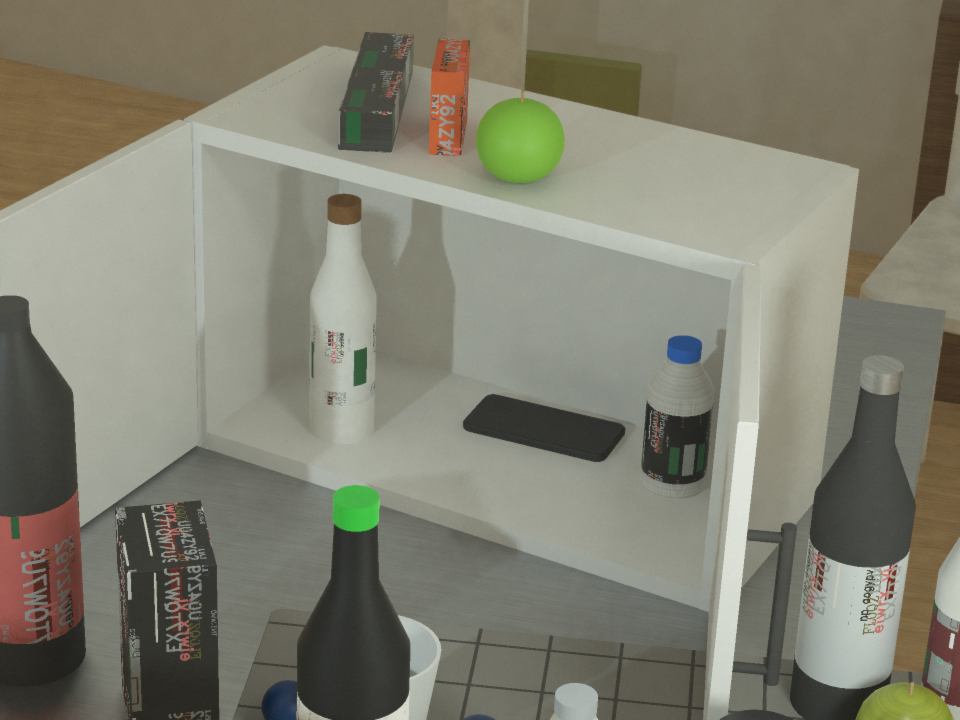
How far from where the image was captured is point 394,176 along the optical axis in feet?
6.279

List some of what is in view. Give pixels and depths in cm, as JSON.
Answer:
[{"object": "box", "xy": [449, 97], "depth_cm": 192.5}]

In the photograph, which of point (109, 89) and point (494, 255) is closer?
point (494, 255)

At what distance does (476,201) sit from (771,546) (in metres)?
0.410

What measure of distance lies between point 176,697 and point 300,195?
618 mm

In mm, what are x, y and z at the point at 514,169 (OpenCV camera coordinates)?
(28, -154, 1872)

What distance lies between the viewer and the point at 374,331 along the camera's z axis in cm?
209.4

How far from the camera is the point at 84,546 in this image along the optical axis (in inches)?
78.16

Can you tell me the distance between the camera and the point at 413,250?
222.1cm

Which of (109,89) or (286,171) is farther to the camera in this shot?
(109,89)

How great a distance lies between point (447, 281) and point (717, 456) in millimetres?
443

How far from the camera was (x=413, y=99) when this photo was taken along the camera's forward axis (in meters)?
2.063

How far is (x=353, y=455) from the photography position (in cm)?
210.5

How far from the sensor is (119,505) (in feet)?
6.716

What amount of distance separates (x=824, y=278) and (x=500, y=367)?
39.4cm

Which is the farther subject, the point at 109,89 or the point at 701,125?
the point at 109,89

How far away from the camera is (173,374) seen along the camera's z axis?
81.66 inches

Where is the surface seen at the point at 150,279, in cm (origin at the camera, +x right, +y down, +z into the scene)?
(-28.6, -7.0, 200.2)
